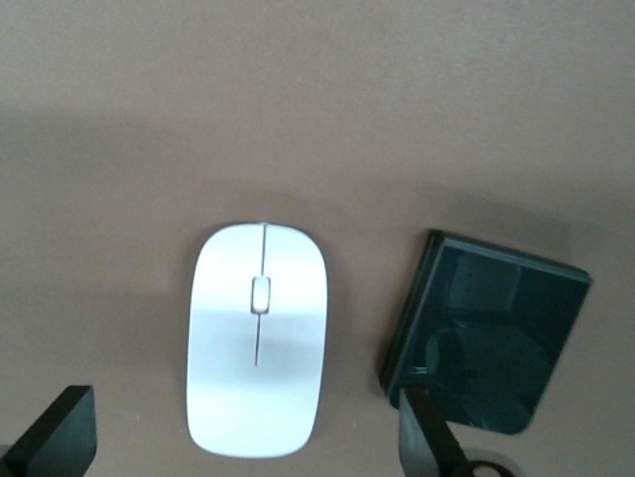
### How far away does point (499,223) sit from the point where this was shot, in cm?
Roughly 23.2 cm.

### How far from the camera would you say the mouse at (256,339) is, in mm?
Roughly 210 mm.

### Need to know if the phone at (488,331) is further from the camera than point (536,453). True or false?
False.

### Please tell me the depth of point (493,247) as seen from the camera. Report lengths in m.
Roughly 0.224 m.

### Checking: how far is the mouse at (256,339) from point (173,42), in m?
Roughly 0.123 m.

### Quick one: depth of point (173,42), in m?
Roughly 0.198 m.

